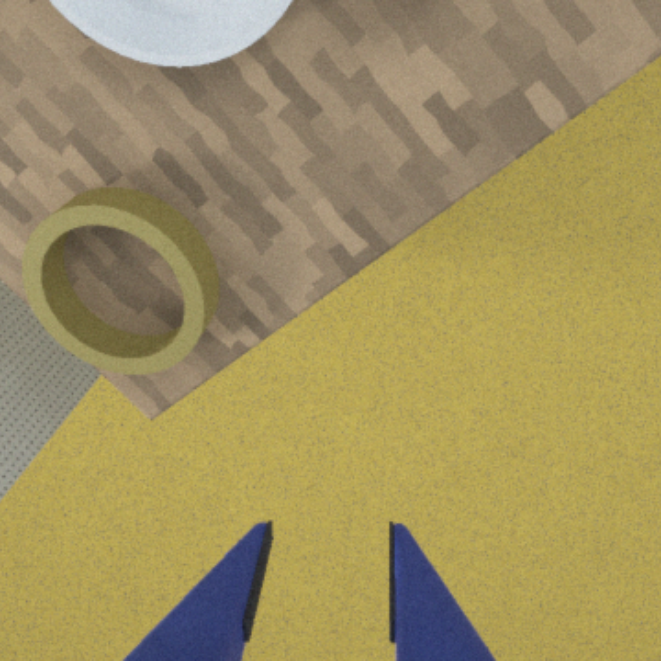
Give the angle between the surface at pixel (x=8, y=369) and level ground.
90 degrees
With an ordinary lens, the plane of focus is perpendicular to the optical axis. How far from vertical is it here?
57 degrees
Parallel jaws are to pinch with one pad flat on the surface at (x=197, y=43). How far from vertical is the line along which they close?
45 degrees
